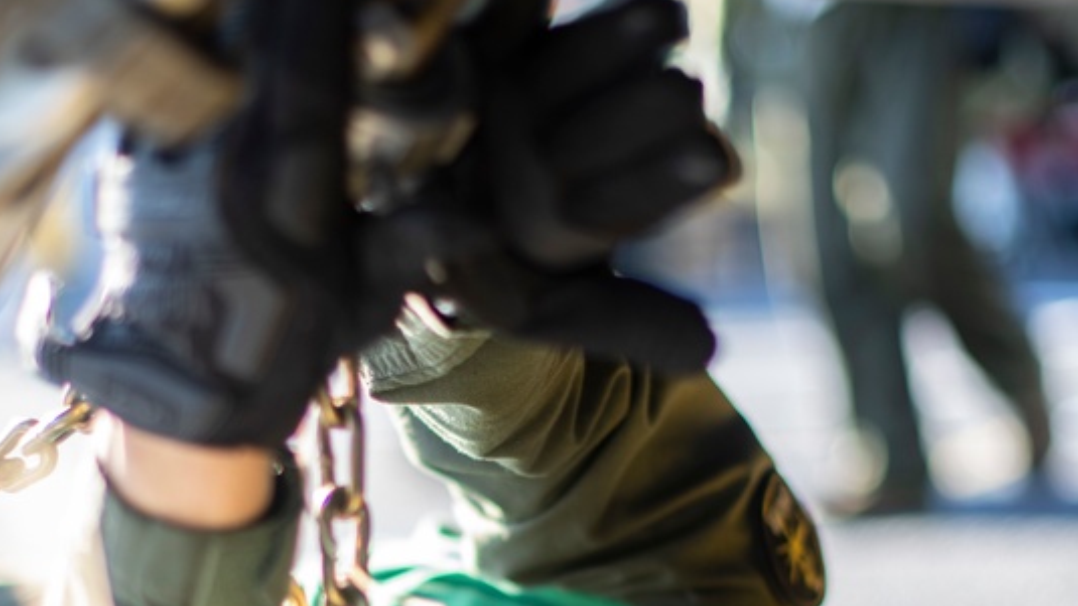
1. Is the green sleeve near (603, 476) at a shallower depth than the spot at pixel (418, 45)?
Nope
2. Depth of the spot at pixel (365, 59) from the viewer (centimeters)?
93.3cm
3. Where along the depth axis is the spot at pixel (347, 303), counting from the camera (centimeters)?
96.5cm
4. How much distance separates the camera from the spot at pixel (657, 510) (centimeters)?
142.8cm
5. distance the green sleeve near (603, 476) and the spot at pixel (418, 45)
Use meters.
0.490m
